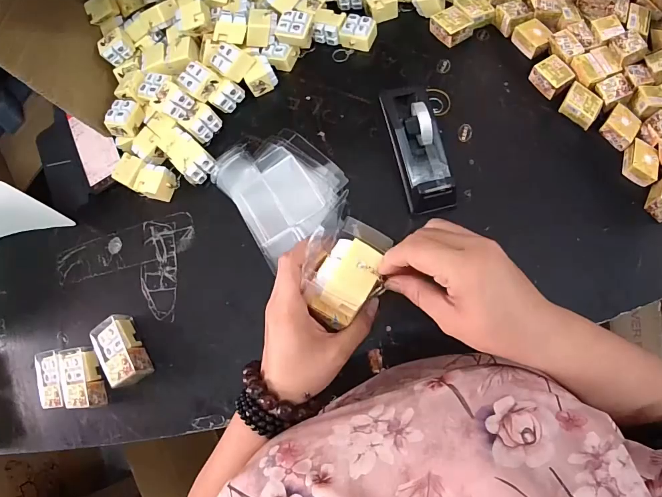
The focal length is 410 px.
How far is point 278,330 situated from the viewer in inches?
12.59

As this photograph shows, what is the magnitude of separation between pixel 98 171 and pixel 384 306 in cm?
48.9

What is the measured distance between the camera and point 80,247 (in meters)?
0.578

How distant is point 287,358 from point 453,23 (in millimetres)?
516

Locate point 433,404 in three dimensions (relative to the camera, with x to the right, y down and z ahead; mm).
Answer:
(70, 103, 254)

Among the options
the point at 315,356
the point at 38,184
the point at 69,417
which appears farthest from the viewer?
the point at 38,184

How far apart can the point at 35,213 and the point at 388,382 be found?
60.6 centimetres

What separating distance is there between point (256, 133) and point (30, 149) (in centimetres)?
48.1

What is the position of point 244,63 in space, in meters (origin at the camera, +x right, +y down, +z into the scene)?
(-0.119, -0.264, 0.530)

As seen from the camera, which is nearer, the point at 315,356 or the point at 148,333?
the point at 315,356

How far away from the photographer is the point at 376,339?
0.474 meters

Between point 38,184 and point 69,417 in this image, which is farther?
point 38,184

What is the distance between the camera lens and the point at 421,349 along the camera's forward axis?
467 millimetres

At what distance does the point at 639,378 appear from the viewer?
230 mm

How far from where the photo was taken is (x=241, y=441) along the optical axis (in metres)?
0.321

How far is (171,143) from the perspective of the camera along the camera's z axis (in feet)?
1.741

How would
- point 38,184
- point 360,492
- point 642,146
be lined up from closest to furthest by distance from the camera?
point 360,492, point 642,146, point 38,184

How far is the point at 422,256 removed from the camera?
0.856ft

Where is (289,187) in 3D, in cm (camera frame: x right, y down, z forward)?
(-5.3, -7.9, 52.2)

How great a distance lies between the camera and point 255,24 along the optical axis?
513 millimetres

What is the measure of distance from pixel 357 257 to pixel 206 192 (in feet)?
1.068

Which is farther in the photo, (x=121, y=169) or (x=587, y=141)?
(x=121, y=169)

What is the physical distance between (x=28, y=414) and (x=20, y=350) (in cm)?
11.6
